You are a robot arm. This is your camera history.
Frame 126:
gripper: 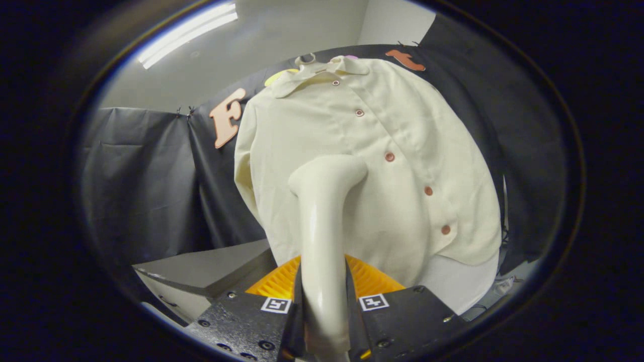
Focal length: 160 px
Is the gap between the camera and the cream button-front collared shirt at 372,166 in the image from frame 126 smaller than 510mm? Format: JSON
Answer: {"answer": true}
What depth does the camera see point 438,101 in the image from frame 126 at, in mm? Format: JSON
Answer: {"answer_mm": 226}
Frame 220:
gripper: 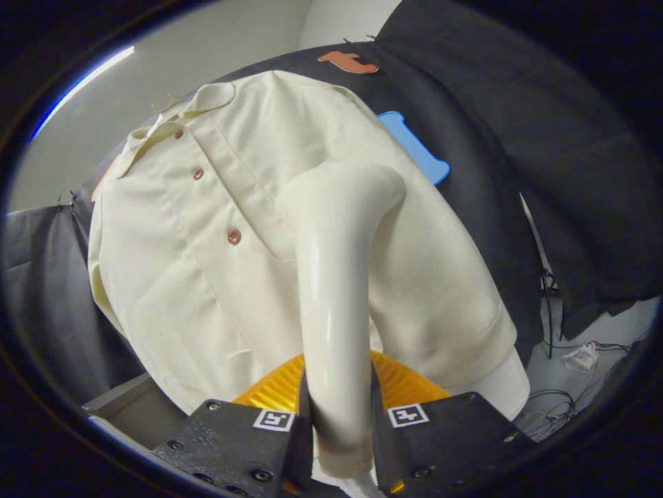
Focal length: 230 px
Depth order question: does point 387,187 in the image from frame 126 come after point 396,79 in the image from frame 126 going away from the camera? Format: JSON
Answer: {"answer": false}
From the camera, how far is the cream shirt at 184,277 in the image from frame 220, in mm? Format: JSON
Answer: {"answer_mm": 181}
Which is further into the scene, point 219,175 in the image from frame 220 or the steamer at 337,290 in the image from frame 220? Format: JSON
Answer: {"answer": "point 219,175 in the image from frame 220"}
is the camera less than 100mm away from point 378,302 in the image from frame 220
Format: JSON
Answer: {"answer": false}
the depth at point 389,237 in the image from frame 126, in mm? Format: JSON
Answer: {"answer_mm": 203}
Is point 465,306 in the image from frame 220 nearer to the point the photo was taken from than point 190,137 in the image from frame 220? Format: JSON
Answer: {"answer": true}
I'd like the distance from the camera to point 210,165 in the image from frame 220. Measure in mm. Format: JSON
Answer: {"answer_mm": 203}
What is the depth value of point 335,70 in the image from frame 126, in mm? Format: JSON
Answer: {"answer_mm": 261}
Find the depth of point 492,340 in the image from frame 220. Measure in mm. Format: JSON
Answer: {"answer_mm": 148}
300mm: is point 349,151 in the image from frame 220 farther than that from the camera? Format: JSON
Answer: {"answer": false}
